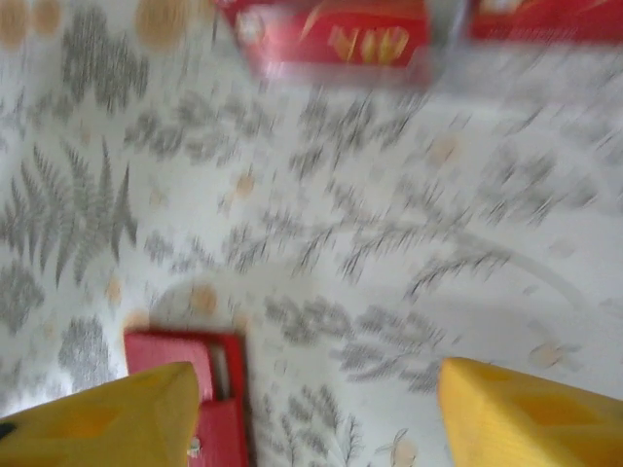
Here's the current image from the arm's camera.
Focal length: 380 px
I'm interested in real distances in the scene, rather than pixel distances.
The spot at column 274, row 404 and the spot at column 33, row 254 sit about 21.5 cm from each other.
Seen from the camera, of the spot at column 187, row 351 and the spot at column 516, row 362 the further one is the spot at column 187, row 351.
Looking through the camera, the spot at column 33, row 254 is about 27.6 cm away.
